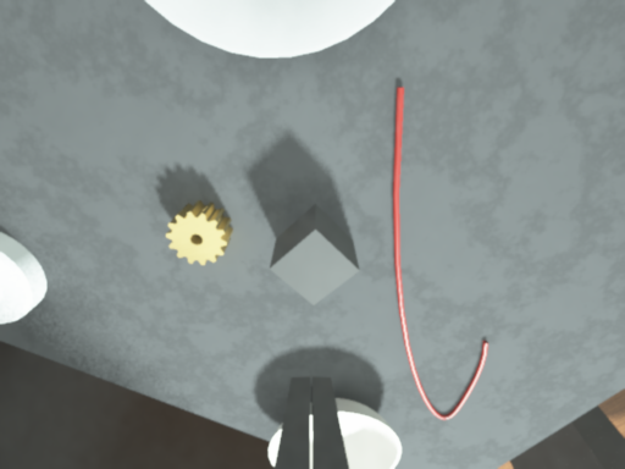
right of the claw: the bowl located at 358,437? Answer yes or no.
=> Yes.
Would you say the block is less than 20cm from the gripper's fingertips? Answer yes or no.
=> Yes.
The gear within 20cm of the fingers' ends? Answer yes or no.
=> Yes.
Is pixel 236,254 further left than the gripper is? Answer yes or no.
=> Yes.
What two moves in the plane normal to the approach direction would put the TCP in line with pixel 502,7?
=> Right by 11.7cm; up by 12.2cm.
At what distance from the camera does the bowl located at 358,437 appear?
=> 39.1cm.
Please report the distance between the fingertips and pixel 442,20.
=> 22.0cm.
